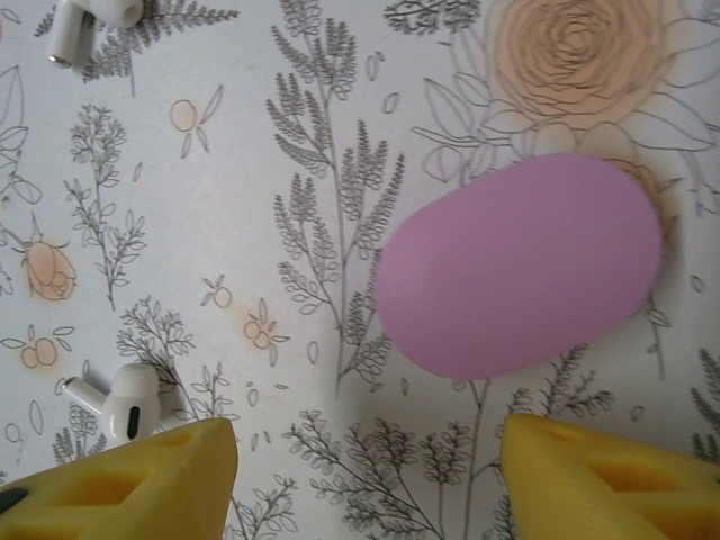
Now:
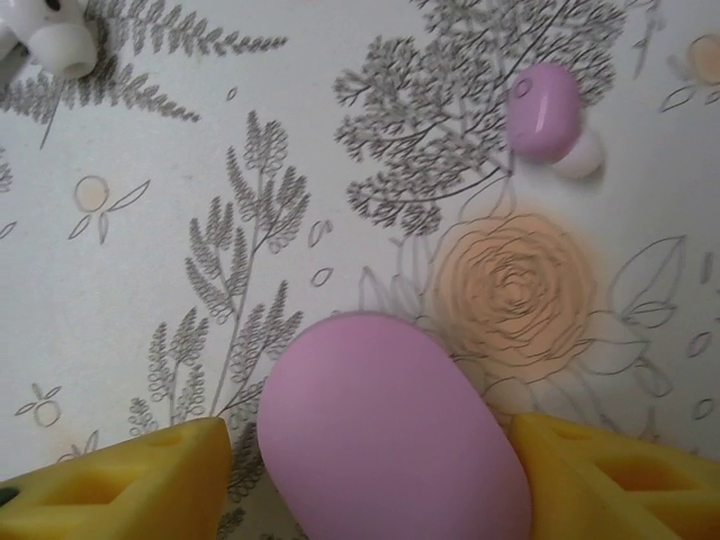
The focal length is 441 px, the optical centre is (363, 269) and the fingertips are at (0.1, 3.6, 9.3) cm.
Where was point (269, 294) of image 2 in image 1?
[352, 136]
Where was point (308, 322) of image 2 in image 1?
[394, 146]
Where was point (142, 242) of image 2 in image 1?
[236, 137]
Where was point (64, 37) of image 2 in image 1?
out of view
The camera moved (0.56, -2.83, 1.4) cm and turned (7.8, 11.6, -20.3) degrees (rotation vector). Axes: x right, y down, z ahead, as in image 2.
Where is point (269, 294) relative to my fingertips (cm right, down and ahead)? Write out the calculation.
Match in image 1: (352, 136)
Lens distortion: small
Corrected for the turn = (352, 136) rotated by (-7.8, -11.6, 20.3) degrees = (301, 186)
Shift in y = 186 − 294 = -108 px
Pixels from centre = 186 − 269 = -83 px
Depth = (focal length × move down − pixels from centre × move ahead) / shift = (441 × (-2.83) − (-83) × 1.4) / (-108) = (-1248.03 − (-116.2)) / (-108) = -1131.83 / (-108) = 10.5 cm
Right of the camera = (x − centre x) × depth / focal length = (269 − 363) × 10.5 / 441 = -2.2 cm
Down from the camera = (y − centre y) × depth / focal length = (294 − 269) × 10.5 / 441 = 0.6 cm
From the fingertips = (right, down, depth) − fingertips = (-2.2, 0.6, 10.5) − (0.1, 3.6, 9.3) = (-2.3, -3.0, 1.2) cm
Is that point where the fingertips would close? no
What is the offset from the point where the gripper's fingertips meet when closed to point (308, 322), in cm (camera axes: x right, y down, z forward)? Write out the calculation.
Match in image 1: (394, 146)
Lens distortion: small
Corrected for the turn = (394, 146) rotated by (-7.8, -11.6, 20.3) degrees = (336, 210)
Shift in y = 210 − 322 = -112 px
Pixels from centre = 210 − 269 = -59 px
Depth = (focal length × move down − pixels from centre × move ahead) / shift = (441 × (-2.83) − (-59) × 1.4) / (-112) = (-1248.03 − (-82.6)) / (-112) = -1165.43 / (-112) = 10.4 cm
Right of the camera = (x − centre x) × depth / focal length = (308 − 363) × 10.4 / 441 = -1.3 cm
Down from the camera = (y − centre y) × depth / focal length = (322 − 269) × 10.4 / 441 = 1.2 cm
From the fingertips = (right, down, depth) − fingertips = (-1.3, 1.2, 10.4) − (0.1, 3.6, 9.3) = (-1.4, -2.4, 1.1) cm
Is that point where the fingertips would close? no
